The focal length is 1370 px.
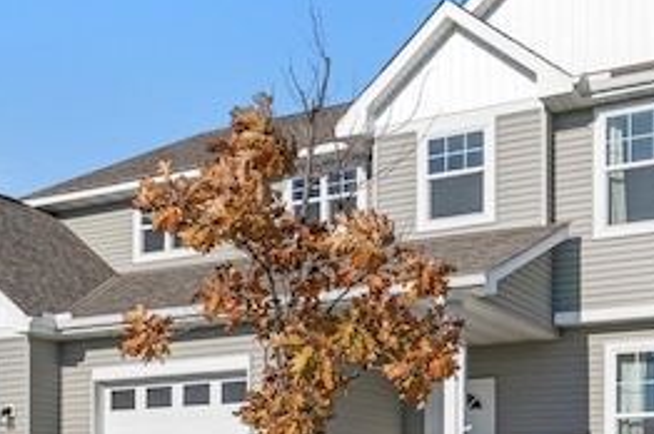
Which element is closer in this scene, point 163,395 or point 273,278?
point 273,278

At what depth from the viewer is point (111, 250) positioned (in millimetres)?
21362

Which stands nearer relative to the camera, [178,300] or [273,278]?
[273,278]

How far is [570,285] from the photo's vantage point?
17.0 meters

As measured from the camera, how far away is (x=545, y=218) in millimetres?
17201

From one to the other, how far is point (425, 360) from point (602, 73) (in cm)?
1056

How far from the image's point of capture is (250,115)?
7.55 m

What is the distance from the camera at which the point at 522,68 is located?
17254mm

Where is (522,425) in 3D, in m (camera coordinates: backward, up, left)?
(-17.36, -2.62, -2.46)

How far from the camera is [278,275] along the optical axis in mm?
7742

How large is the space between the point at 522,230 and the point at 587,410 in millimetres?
2331

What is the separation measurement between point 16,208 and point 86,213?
3.62 feet

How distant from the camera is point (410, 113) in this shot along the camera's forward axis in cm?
1815

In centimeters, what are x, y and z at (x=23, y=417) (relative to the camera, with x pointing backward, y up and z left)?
(-1791, -265, 399)

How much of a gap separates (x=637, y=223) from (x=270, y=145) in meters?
10.2

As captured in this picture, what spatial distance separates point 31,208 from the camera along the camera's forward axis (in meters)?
22.1

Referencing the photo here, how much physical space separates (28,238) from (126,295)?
8.34 ft

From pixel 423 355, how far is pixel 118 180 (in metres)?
14.6

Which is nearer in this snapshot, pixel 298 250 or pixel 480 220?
pixel 298 250

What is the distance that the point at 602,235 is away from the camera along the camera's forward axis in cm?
1698

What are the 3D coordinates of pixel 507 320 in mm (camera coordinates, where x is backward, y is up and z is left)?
(-16213, -1218, -2121)
